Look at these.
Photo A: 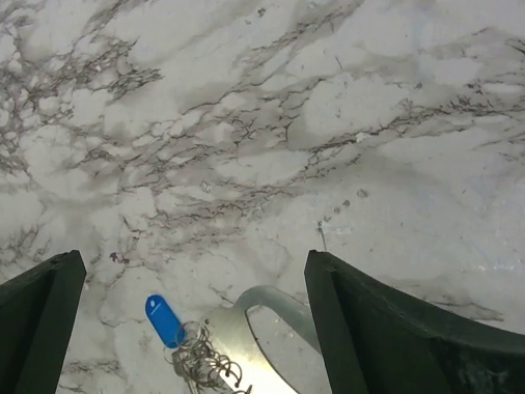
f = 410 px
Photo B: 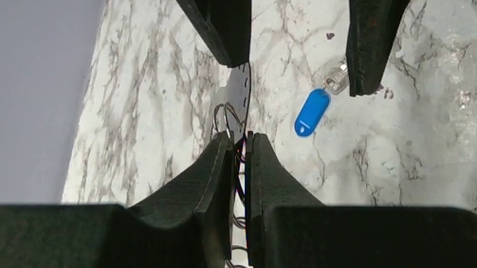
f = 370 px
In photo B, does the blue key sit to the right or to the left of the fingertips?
right
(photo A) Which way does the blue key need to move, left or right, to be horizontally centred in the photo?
right
